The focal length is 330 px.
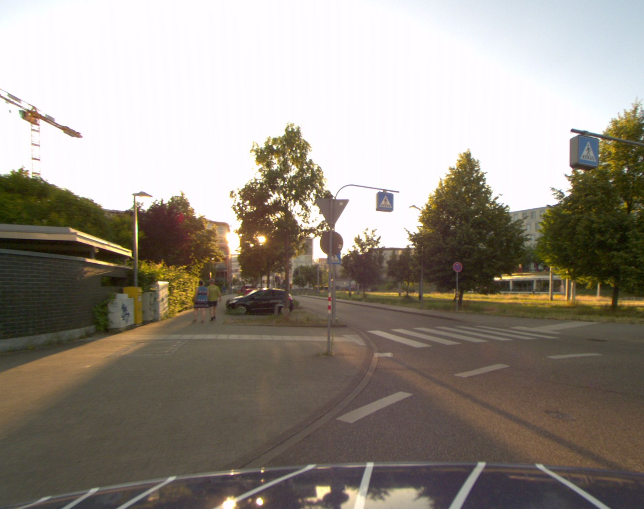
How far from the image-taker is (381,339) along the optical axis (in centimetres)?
1108

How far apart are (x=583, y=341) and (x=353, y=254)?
30355 millimetres

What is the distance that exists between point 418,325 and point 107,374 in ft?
38.8

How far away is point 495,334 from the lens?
37.1 feet

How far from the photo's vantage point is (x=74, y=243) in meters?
9.05

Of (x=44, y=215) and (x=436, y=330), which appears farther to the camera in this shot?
(x=44, y=215)

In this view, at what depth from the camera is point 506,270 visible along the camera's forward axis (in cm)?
2006

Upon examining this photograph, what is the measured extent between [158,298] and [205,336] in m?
4.35

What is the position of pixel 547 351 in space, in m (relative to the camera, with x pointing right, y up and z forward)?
(6.23, -2.62, 7.97)

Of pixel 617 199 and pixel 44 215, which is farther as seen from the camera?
pixel 44 215

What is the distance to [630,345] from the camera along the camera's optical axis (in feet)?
28.7

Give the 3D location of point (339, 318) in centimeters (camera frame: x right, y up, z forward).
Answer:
(111, -366, 1834)

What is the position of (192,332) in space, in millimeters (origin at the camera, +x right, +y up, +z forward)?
(-4092, -2603, 11290)

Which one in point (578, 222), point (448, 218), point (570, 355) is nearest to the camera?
point (570, 355)

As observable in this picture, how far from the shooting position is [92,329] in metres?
9.62

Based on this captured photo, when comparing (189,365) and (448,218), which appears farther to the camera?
(448,218)

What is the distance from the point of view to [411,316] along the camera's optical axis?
768 inches

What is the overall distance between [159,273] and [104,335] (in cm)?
490

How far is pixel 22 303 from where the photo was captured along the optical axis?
24.7 ft

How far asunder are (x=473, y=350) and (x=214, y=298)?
9986mm

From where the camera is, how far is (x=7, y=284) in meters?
7.30

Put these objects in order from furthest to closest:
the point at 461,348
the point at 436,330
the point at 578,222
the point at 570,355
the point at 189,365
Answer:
the point at 578,222
the point at 436,330
the point at 461,348
the point at 570,355
the point at 189,365

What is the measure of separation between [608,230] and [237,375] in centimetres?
1755
